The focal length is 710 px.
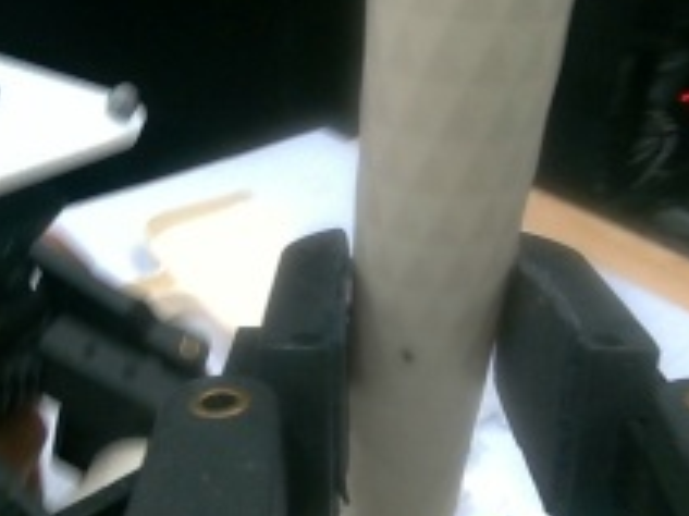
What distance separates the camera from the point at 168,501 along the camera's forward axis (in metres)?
0.059

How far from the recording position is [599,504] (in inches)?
3.05

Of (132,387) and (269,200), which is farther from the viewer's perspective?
(269,200)

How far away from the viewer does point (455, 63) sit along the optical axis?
0.074 m

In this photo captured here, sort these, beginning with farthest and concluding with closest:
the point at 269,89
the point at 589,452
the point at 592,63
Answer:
the point at 592,63 → the point at 269,89 → the point at 589,452

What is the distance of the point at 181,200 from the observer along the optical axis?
0.562m

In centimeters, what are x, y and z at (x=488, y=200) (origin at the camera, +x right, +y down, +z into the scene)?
(1.7, -0.7, 8.1)

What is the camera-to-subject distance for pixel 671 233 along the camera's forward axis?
1958 millimetres

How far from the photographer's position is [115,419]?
164mm

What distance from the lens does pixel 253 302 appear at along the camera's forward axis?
45.4 centimetres

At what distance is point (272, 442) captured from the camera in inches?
2.61

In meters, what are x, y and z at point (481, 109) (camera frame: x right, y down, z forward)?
(0.015, -0.016, 0.076)

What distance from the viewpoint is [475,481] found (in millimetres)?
339

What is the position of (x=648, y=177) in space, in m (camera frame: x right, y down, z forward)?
(0.833, -0.220, 1.920)

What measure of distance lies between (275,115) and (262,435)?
1424 millimetres

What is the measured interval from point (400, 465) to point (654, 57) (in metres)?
1.929

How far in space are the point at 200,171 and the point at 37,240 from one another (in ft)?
1.473

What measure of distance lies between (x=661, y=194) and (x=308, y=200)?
5.510ft

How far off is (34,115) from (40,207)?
2.2cm

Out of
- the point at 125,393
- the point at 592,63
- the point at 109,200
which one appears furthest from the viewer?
the point at 592,63

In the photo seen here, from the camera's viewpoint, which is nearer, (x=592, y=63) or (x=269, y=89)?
(x=269, y=89)

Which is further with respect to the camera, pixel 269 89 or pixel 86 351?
pixel 269 89
